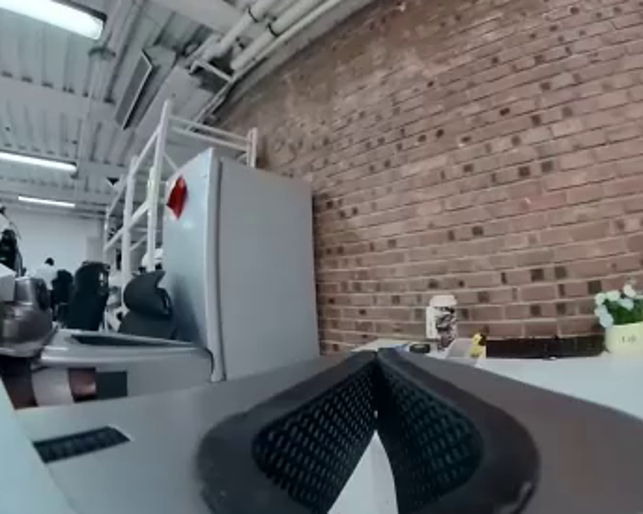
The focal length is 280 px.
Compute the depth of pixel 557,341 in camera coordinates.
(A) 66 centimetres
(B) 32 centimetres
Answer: (A) 66 centimetres
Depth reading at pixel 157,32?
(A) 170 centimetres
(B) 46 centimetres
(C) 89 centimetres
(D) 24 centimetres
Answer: (A) 170 centimetres
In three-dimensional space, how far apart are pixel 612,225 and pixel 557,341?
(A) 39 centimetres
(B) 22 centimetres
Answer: (A) 39 centimetres
